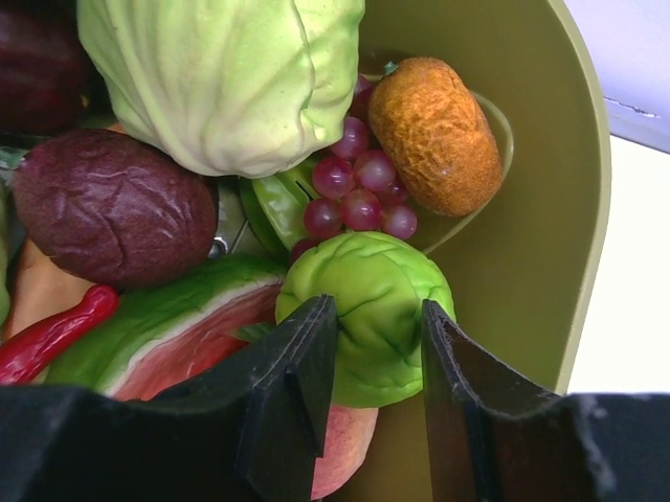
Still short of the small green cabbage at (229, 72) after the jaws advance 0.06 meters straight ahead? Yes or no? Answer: No
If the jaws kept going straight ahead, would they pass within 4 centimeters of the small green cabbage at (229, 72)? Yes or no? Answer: No
